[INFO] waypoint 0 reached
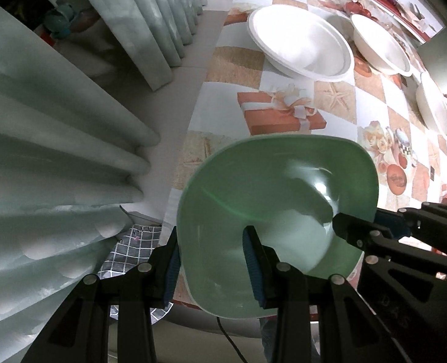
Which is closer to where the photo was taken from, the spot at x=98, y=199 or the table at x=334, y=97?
the table at x=334, y=97
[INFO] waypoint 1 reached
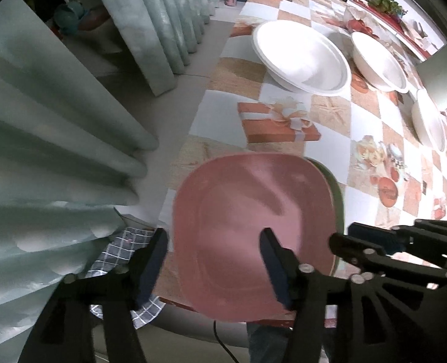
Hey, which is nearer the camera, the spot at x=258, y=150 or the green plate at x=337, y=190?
the green plate at x=337, y=190
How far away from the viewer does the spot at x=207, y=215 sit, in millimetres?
approx. 174 millimeters
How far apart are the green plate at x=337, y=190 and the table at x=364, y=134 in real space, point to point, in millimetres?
approx. 130 millimeters
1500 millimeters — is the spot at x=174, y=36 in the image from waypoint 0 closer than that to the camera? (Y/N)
Y
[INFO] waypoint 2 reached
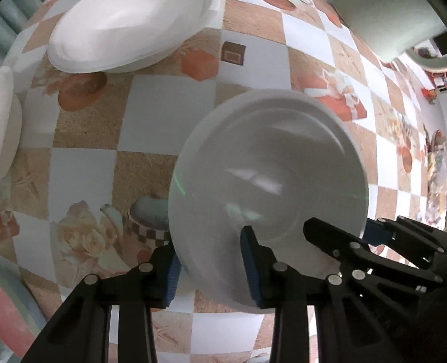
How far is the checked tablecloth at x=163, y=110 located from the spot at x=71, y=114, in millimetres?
approx. 88 millimeters
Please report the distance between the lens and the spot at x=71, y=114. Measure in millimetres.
approx. 119 millimeters
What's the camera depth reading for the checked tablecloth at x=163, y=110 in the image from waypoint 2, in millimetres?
approx. 137 millimeters
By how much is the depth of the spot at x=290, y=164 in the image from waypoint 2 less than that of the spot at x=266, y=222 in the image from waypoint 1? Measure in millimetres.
40 millimeters
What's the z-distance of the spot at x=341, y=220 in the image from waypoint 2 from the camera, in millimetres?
approx. 122 millimeters
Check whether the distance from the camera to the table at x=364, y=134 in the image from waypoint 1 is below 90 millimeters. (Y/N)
N
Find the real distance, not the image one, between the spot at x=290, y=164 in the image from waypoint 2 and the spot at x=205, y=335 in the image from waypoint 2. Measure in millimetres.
approx. 179 millimeters
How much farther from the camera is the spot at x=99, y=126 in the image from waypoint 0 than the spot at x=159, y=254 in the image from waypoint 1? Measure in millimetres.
365 millimeters
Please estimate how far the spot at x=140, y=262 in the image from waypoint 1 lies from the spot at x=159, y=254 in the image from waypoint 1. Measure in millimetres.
approx. 18 millimeters
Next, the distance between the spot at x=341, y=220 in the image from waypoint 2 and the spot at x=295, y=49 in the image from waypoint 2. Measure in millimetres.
approx. 186 millimeters
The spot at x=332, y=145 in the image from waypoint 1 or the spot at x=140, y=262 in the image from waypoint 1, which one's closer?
the spot at x=140, y=262 in the image from waypoint 1
